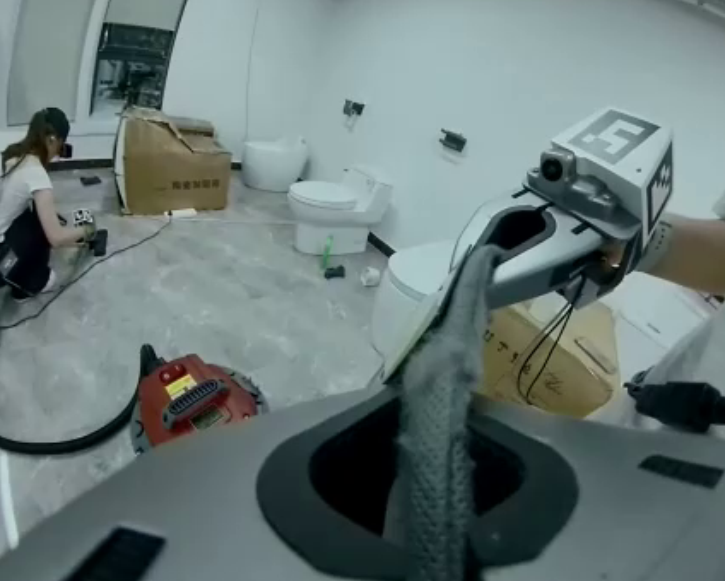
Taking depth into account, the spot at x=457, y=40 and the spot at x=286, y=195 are 7.1 ft apart.
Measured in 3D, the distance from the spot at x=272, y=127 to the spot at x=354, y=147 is 4.1 ft.
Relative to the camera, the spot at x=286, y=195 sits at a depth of 8.6 ft.
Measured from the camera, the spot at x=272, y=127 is 8.8 ft away.
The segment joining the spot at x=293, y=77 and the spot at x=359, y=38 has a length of 3.0 ft.
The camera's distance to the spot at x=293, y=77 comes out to 7.8 ft.
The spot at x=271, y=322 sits 4.2 ft from the camera.
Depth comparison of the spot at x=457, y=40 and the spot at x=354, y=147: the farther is the spot at x=354, y=147.
